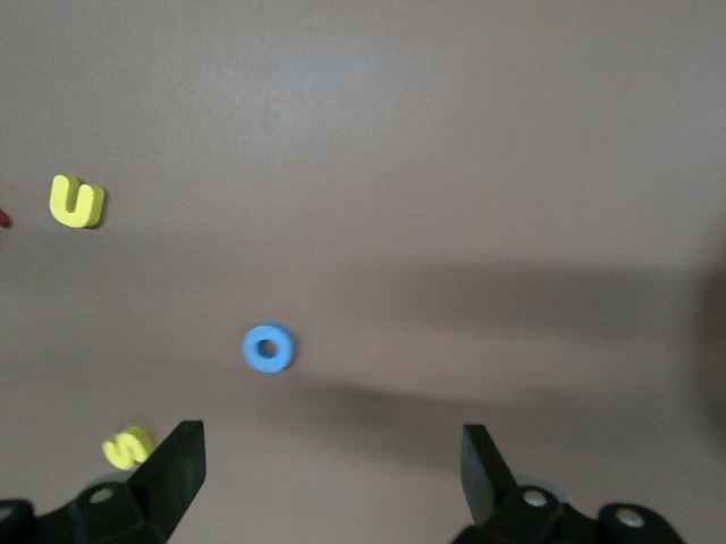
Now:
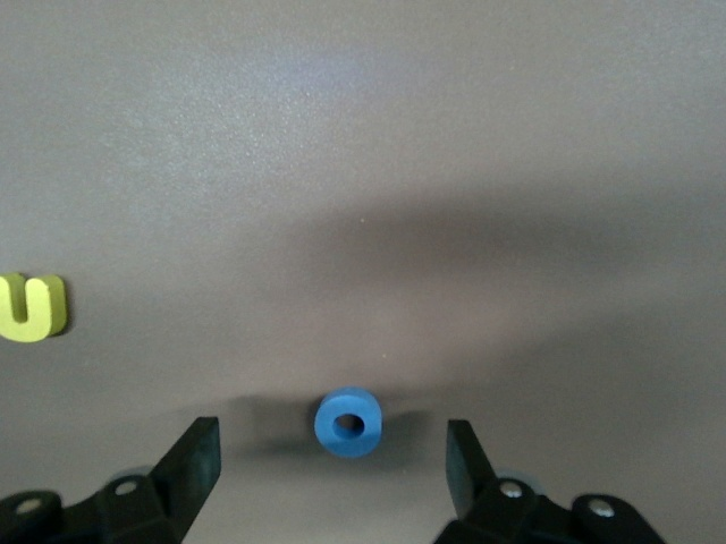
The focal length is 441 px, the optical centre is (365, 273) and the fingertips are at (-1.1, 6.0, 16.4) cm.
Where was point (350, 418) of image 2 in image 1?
[269, 343]
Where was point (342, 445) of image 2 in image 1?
[256, 360]
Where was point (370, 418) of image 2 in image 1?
[283, 348]
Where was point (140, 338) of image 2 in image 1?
[145, 246]
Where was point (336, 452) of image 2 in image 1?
[251, 364]
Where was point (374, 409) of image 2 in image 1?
[289, 343]
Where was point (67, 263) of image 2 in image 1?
[111, 180]
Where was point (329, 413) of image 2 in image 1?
[255, 335]
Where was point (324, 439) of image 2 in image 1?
[246, 352]
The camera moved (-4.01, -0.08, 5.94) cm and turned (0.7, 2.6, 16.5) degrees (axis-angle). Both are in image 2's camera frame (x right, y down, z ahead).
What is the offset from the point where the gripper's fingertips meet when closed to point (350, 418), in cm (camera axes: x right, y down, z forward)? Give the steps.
Match in image 1: (269, 343)
Lens distortion: small
With the camera's turn undone = (269, 343) rotated by (-0.7, -2.6, -16.5) degrees = (273, 377)
Parallax in x = 273 - 350 = -77 px
Pixels from centre = 273 - 365 = -92 px
Depth = (focal length · move right - pixels from centre · move ahead) / parallax = (441 · (-4.01) - (-92) · 5.94) / (-77) = (-1768.41 - (-546.48)) / (-77) = -1221.93 / (-77) = 15.9 cm
Right of the camera = (x - centre x) · depth / focal length = (350 - 365) · 15.9 / 441 = -0.5 cm
Down from the camera = (y - centre y) · depth / focal length = (418 - 273) · 15.9 / 441 = 5.2 cm
From the fingertips = (right, down, depth) - fingertips = (-0.5, 5.2, 15.9) - (-1.1, 6.0, 16.4) = (0.6, -0.8, -0.5) cm
Between the fingers? yes
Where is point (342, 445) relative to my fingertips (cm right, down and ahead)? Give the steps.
Match in image 1: (256, 360)
Lens distortion: small
With the camera's turn undone = (256, 360) rotated by (-0.7, -2.6, -16.5) degrees = (265, 397)
Parallax in x = 265 - 342 = -77 px
Pixels from centre = 265 - 365 = -100 px
Depth = (focal length · move right - pixels from centre · move ahead) / parallax = (441 · (-4.01) - (-100) · 5.94) / (-77) = (-1768.41 - (-594)) / (-77) = -1174.41 / (-77) = 15.3 cm
Right of the camera = (x - centre x) · depth / focal length = (342 - 365) · 15.3 / 441 = -0.8 cm
Down from the camera = (y - centre y) · depth / focal length = (445 - 273) · 15.3 / 441 = 6.0 cm
From the fingertips = (right, down, depth) - fingertips = (-0.8, 6.0, 15.3) - (-1.1, 6.0, 16.4) = (0.3, 0.0, -1.1) cm
Between the fingers? yes
